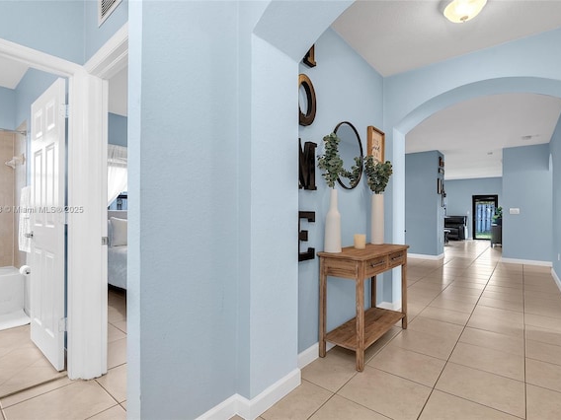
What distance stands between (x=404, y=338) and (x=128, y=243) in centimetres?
238

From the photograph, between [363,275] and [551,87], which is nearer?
[363,275]

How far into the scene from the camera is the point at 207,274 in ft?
4.92

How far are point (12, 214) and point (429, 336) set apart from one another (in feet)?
16.5

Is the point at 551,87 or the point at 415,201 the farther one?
the point at 415,201

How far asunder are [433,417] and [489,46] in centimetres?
304

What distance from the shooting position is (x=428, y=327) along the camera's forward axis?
9.55 feet

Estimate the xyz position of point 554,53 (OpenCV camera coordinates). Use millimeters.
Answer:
(2265, -1296, 2609)

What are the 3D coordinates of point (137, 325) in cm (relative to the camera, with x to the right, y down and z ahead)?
(-59, 48, 125)

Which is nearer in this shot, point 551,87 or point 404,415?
point 404,415

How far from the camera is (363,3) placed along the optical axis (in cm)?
224

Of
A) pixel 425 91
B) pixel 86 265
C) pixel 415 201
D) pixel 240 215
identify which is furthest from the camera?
pixel 415 201

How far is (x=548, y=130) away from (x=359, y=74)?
15.9 ft

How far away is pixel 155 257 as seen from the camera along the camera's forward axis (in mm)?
1291

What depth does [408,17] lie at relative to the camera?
2390 mm

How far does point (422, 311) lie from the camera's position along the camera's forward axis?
134 inches

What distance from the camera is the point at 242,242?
5.33 ft

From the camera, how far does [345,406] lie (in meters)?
1.71

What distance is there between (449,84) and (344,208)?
166 centimetres

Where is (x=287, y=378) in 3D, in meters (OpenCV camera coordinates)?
(0.04, 1.00, 1.83)

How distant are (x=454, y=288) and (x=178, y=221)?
171 inches

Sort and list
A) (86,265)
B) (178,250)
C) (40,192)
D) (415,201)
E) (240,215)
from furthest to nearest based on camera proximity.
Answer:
(415,201) → (40,192) → (86,265) → (240,215) → (178,250)

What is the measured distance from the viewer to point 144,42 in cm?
126
